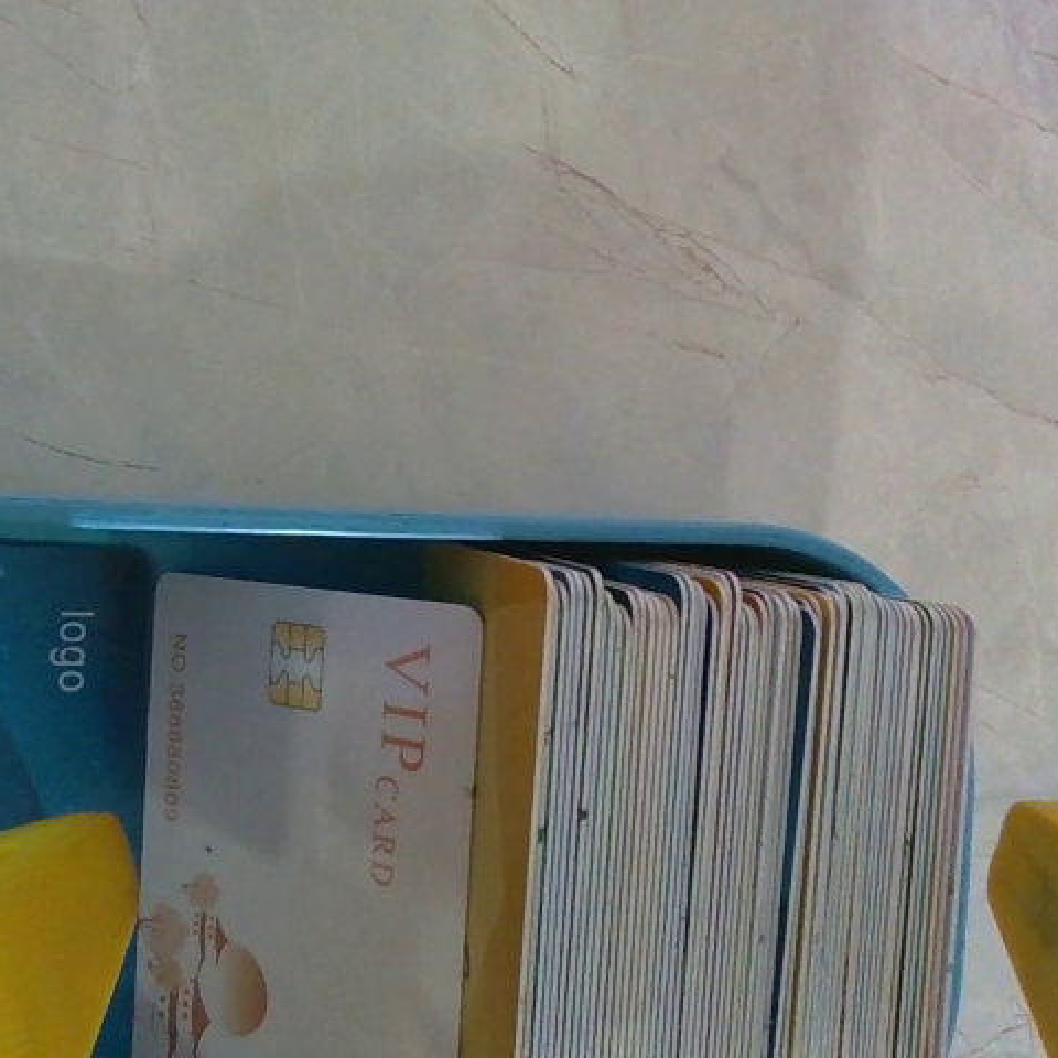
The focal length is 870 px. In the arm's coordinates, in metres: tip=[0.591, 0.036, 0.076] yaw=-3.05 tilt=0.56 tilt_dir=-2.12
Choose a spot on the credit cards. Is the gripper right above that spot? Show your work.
Credit cards: pixel (735, 816)
Going straight down, the gripper lands at: (561, 858)
Error right in the picture: about 0.016 m
Error up in the picture: about 0.005 m
Picture right, in the arm's axes = (cos(yaw), sin(yaw)) = (cos(-3.05), sin(-3.05)) = (-0.996, -0.091)
Picture up, in the arm's axes = (-sin(yaw), cos(yaw)) = (0.091, -0.996)
Move = error right * picture right + error up * picture up = 0.016 * (-0.996, -0.091) + 0.005 * (0.091, -0.996) = (-0.015, -0.006) m
New position = tip + move = (0.591, 0.036) + (-0.015, -0.006) = (0.576, 0.030) m
Length of the move = sqrt((-0.015)^2 + (-0.006)^2) = 0.016 m
Lined up (within 0.02 m)? 0.016 < 0.02, so yes
